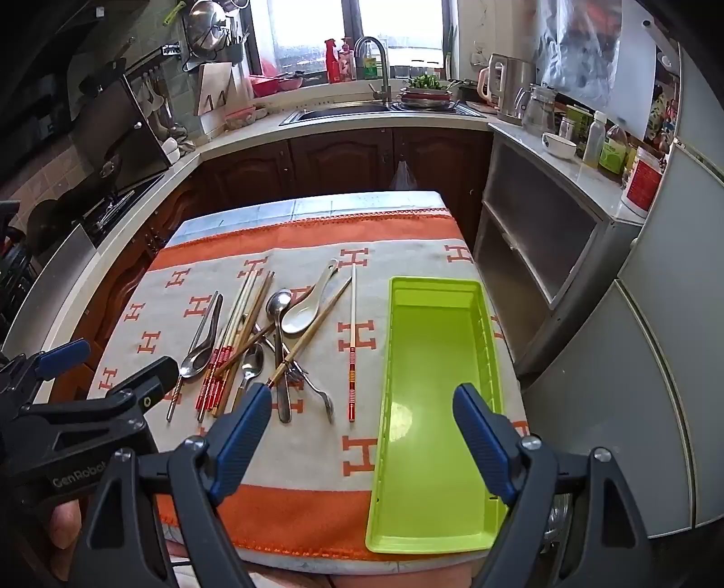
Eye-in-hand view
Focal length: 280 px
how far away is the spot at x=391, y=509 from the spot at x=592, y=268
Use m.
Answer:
Approx. 0.615 m
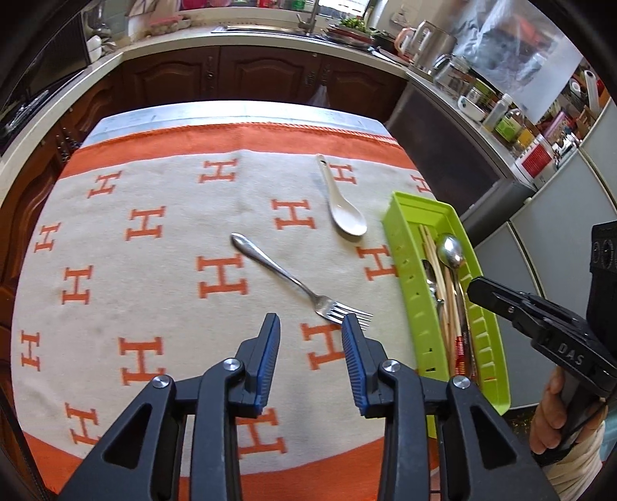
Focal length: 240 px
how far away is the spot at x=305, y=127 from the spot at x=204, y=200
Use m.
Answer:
Approx. 0.246 m
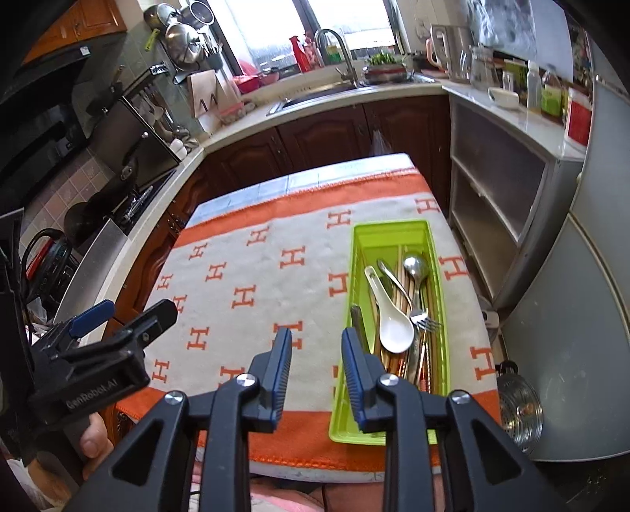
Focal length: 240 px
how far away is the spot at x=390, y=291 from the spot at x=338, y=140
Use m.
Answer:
Approx. 0.824 m
